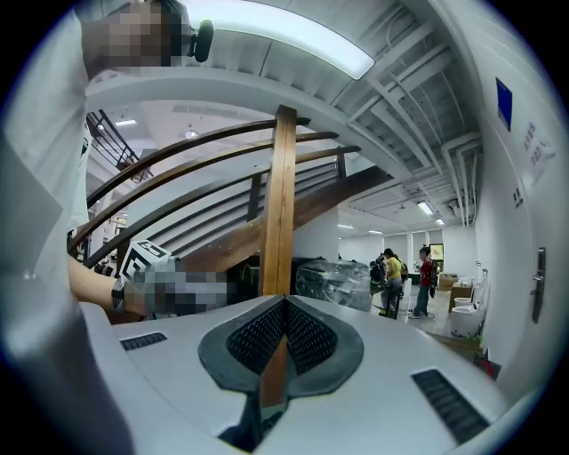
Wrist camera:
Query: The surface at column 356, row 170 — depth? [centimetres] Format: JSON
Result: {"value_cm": 300.9}
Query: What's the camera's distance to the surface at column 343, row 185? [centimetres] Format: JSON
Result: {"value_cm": 119.6}
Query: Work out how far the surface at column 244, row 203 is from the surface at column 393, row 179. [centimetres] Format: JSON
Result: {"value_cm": 247.3}
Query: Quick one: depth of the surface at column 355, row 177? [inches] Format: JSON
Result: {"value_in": 50.9}
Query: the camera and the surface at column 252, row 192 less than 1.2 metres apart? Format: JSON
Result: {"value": false}
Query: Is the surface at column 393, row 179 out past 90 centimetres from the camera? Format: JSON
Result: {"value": true}
